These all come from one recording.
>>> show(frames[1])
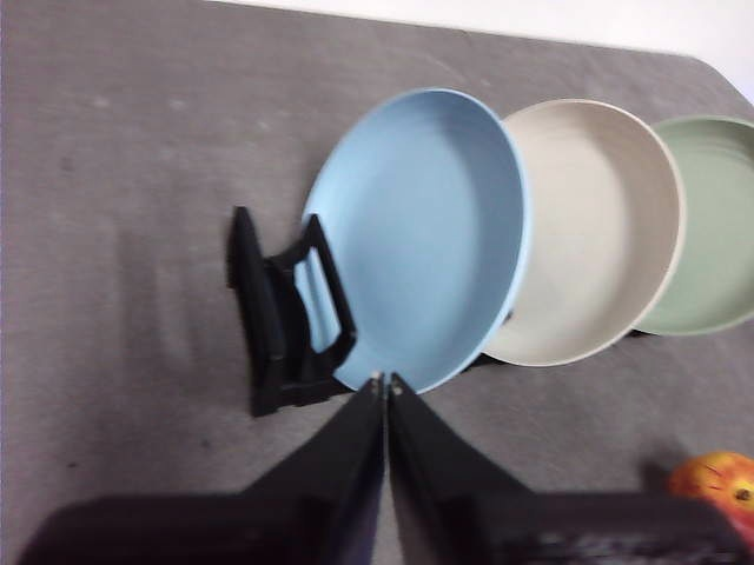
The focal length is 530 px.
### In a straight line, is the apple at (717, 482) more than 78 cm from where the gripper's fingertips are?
No.

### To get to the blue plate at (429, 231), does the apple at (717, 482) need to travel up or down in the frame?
Up.

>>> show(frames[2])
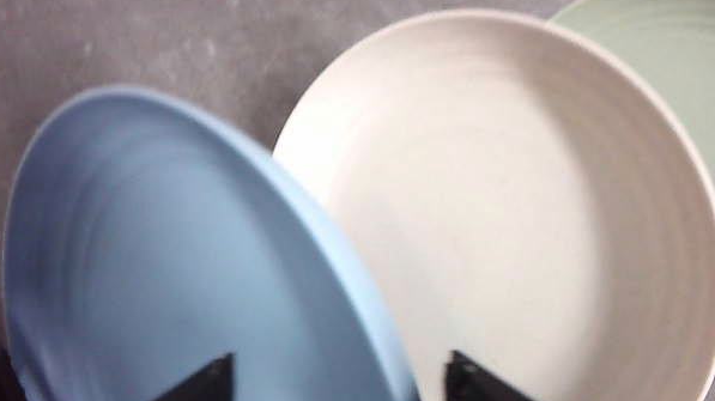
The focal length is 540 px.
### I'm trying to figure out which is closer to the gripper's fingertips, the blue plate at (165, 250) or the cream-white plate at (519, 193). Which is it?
The blue plate.

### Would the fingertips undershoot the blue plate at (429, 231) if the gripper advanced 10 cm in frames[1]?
Yes.

